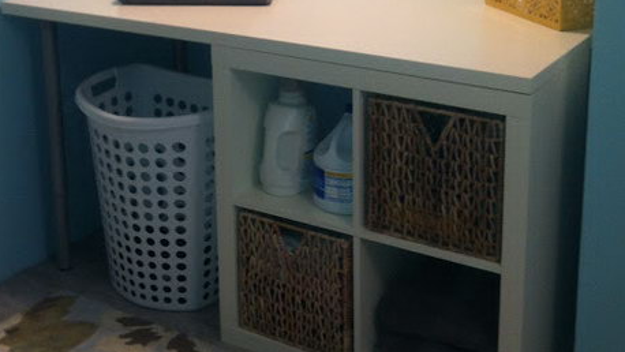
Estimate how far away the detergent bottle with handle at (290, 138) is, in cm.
220.5
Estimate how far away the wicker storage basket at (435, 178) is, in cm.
193.1
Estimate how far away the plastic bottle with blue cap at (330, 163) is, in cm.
211.1
